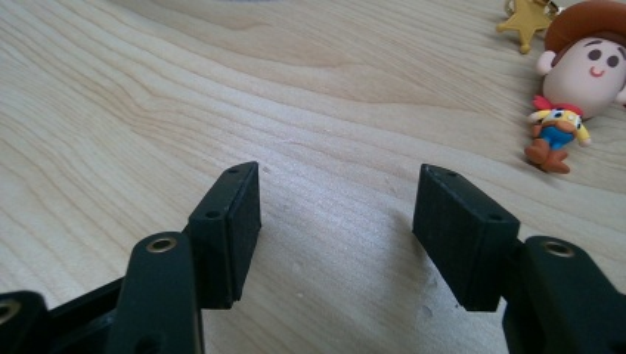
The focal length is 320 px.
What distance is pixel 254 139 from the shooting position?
0.128 meters

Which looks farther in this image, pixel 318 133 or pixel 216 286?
pixel 318 133

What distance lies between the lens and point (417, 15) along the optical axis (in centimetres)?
16.9

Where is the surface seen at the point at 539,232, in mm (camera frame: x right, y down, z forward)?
(79, 19, 110)

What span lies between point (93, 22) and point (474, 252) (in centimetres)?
19.9

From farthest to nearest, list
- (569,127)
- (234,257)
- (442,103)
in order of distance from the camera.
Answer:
(442,103) → (569,127) → (234,257)

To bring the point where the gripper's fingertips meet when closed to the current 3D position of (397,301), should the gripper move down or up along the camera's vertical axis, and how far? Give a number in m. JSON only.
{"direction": "down", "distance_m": 0.032}

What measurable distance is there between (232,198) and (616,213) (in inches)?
5.26

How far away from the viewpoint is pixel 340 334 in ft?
0.308

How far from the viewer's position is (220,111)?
0.135 metres

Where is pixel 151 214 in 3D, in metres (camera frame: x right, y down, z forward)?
(-0.056, 0.013, 0.112)

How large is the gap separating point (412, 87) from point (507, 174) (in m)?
0.053

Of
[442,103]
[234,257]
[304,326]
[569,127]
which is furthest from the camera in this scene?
[442,103]

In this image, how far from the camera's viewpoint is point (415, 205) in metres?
0.108

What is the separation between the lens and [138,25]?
0.162 m

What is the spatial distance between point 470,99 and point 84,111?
0.165m

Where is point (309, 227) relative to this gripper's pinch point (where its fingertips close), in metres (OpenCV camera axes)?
(-0.010, 0.011, -0.002)

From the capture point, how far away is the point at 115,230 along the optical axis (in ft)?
0.356

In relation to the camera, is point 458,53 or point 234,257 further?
point 458,53

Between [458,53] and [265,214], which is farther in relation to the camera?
[458,53]

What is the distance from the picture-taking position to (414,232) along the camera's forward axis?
10.9cm

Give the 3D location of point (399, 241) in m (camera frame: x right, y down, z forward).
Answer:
(0.029, 0.022, 0.108)

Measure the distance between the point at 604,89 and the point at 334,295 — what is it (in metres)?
0.124

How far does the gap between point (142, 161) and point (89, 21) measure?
0.098 m

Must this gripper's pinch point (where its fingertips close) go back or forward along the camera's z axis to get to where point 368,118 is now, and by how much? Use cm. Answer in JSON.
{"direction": "forward", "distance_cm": 2.2}

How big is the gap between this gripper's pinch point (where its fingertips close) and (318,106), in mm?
44

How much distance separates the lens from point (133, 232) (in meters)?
0.108
